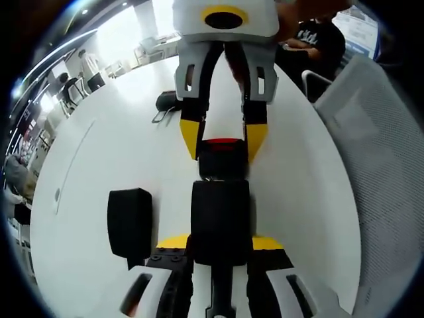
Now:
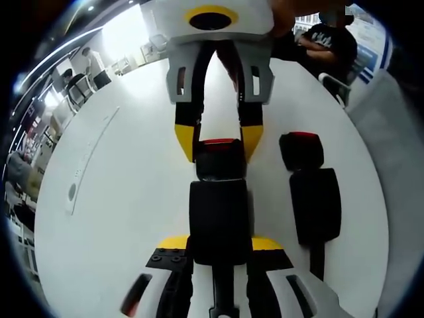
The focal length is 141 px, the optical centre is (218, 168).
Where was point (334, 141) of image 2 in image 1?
[281, 141]
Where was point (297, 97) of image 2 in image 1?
hidden
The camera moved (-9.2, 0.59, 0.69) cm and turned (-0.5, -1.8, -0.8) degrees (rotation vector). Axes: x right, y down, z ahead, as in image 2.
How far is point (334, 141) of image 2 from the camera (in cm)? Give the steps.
Same point in image 1: (281, 141)
Lens distortion: too large to triangulate
Depth by eye ~ 16.2 cm
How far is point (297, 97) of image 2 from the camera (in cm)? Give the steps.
Same point in image 1: hidden, so can't triangulate
Depth by eye ~ 21.9 cm
